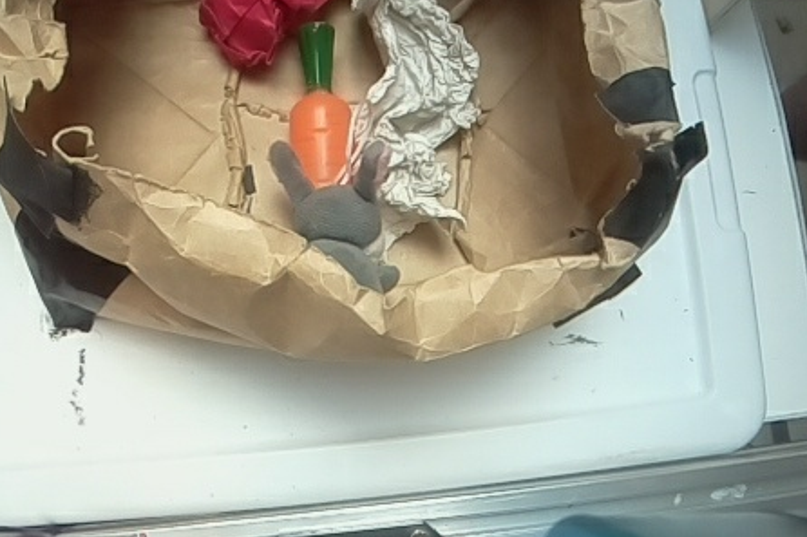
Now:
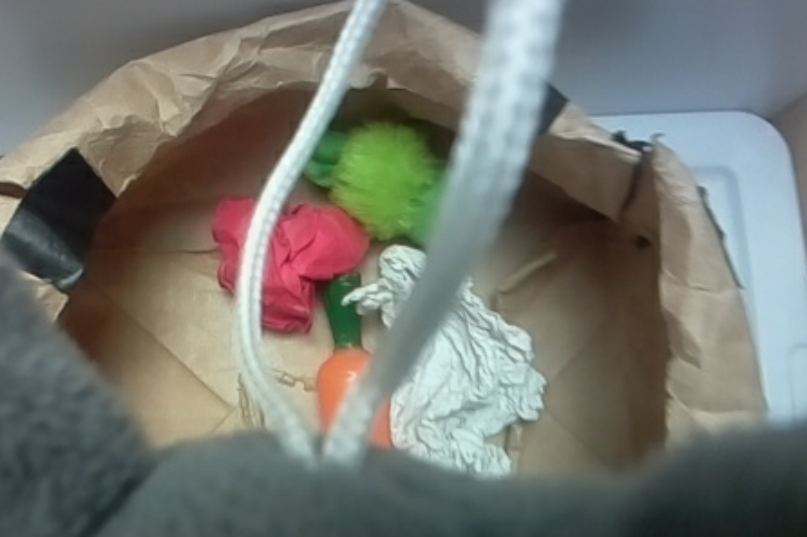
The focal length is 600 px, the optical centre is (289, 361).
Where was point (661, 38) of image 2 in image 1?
out of view
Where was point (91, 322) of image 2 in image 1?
[85, 71]
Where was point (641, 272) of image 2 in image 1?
[564, 1]
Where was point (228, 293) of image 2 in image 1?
[210, 38]
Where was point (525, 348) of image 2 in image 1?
[475, 67]
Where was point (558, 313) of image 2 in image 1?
[497, 49]
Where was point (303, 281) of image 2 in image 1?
[277, 3]
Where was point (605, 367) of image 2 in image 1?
[539, 93]
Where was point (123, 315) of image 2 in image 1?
[115, 62]
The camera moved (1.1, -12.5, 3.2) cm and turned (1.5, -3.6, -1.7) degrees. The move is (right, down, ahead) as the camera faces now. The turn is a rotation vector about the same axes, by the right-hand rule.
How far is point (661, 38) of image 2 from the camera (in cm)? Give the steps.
In image 1: out of view, so can't triangulate
Depth by eye ≈ 20.0 cm
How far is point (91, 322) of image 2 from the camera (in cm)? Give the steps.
In image 1: (85, 71)
Lens distortion: too large to triangulate
Depth by eye ≈ 27.2 cm
